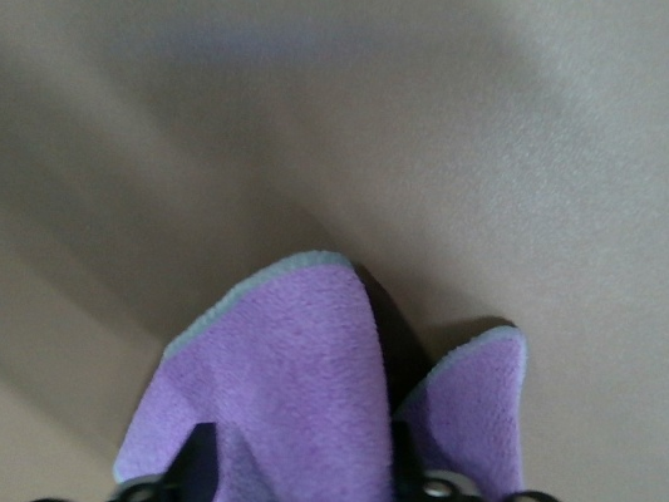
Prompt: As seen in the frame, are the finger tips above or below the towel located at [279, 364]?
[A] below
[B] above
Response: [A] below

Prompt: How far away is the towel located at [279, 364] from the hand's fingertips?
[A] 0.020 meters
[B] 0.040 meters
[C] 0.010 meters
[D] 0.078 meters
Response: [B] 0.040 meters

